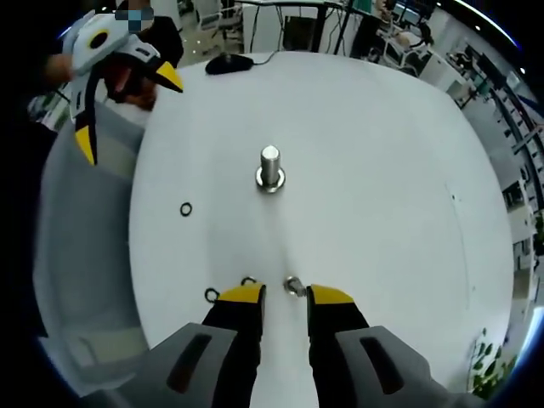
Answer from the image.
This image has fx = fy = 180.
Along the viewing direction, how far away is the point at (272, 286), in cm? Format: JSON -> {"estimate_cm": 18.7}
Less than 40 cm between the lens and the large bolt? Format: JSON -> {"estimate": true}
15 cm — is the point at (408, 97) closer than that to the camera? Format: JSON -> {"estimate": false}
